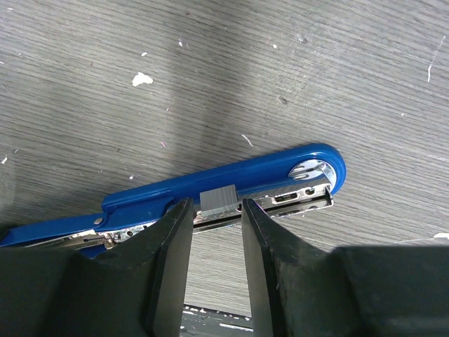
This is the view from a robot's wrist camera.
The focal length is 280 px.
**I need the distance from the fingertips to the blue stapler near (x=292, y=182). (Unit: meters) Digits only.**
0.044

